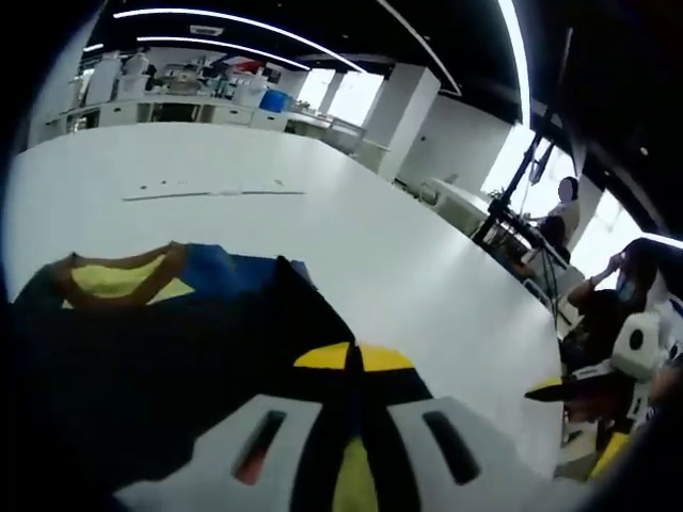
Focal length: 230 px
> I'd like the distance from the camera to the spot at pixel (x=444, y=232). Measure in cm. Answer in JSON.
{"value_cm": 54.2}
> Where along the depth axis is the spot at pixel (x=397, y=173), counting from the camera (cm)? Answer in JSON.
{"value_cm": 451.9}
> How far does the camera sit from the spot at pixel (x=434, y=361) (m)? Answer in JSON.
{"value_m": 0.183}
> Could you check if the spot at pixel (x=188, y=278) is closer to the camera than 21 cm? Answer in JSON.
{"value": true}
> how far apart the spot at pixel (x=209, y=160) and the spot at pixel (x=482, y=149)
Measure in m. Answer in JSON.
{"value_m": 4.948}
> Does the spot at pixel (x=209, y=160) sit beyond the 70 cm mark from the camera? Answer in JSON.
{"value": false}
